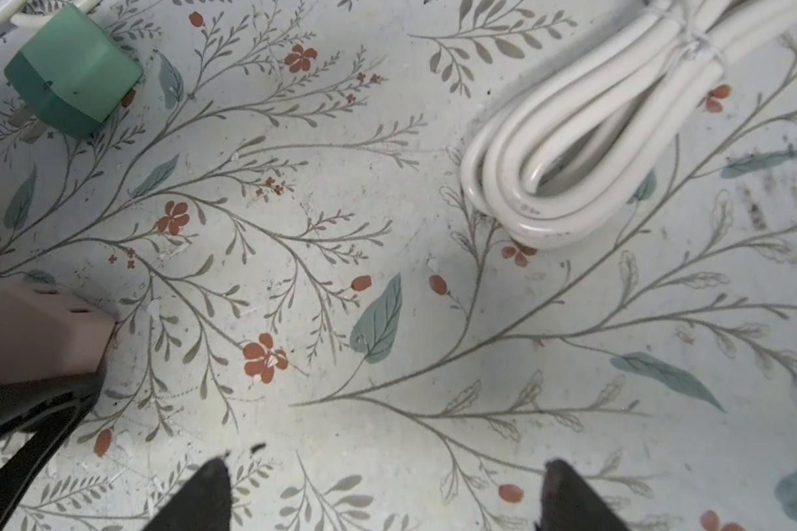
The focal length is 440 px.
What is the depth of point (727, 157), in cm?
16.1
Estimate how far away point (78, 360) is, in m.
0.176
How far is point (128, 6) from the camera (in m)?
0.240
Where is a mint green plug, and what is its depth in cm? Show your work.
Position in the image: (68, 72)
Opposite edges: (34, 114), (108, 36)
Size in the image = sqrt((108 - 34)^2 + (114 - 36)^2) = 108 px
True size ≈ 4.7 cm
Distance from the camera = focal length * true size / size in the image = 440 * 4.7 / 108 = 19.1 cm
